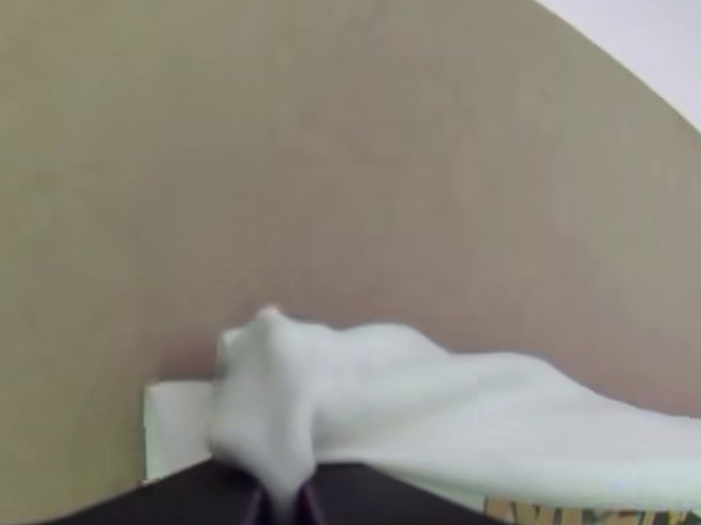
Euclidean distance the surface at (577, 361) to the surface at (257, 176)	21 centimetres
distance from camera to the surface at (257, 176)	23 centimetres
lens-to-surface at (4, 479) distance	17 centimetres
